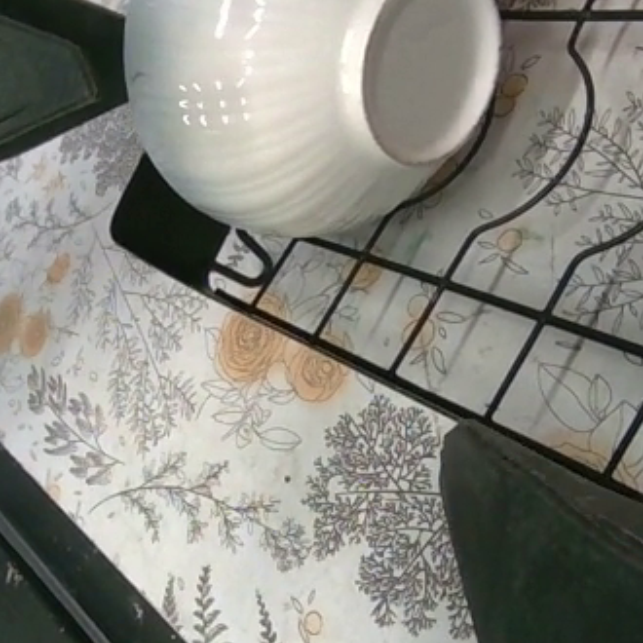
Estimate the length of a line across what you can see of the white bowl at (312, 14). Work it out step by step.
Physical size ≈ 10.5 cm
Opposite edges: (125, 47), (497, 47)
Size in pixels = 497 - 125 = 372 px
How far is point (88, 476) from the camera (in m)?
0.397
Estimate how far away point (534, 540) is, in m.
0.108
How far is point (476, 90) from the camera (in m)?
0.241
